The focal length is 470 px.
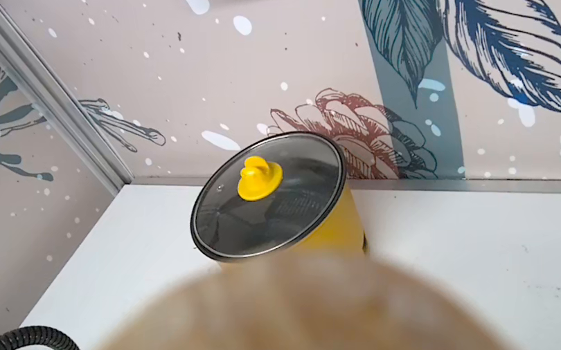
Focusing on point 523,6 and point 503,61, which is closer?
point 523,6

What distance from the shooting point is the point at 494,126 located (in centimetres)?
52.9

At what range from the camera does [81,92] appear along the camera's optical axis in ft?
2.705

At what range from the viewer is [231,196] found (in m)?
0.498

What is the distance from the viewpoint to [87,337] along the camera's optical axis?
63.6cm

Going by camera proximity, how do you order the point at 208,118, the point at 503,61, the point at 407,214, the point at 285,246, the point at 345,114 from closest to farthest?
the point at 285,246 → the point at 503,61 → the point at 407,214 → the point at 345,114 → the point at 208,118

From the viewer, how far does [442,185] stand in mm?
580

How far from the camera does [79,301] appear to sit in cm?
70.0

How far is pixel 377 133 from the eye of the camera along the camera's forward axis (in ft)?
2.004

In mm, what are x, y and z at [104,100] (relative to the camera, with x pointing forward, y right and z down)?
(813, -279, -103)

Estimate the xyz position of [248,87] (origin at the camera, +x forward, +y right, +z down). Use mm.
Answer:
(662, -39, -103)

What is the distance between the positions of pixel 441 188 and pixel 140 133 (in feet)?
1.677

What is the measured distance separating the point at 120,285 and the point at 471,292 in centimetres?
48.8

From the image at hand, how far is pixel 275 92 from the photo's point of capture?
646mm

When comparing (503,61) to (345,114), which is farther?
(345,114)

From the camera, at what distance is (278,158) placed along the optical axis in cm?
52.0

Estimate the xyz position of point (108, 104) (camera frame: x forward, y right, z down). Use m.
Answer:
(0.817, -0.275, -0.097)

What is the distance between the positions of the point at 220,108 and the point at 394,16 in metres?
0.294

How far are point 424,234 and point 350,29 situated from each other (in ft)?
0.744

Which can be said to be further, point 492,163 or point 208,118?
point 208,118

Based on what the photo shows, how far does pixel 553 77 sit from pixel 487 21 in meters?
0.085

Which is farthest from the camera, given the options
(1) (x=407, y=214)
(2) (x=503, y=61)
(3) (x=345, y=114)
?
(3) (x=345, y=114)

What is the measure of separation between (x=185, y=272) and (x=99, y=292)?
150mm
